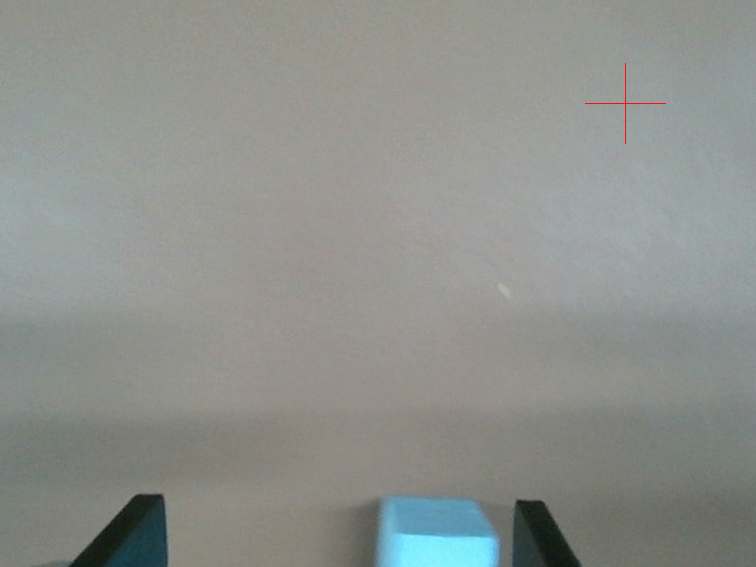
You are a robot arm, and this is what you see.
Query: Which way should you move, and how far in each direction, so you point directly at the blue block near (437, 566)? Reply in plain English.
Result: 4.2 centimeters right and 8.7 centimeters down to line up with the blue block near (437, 566).
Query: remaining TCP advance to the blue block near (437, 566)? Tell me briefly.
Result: Roughly 14.2 centimeters.
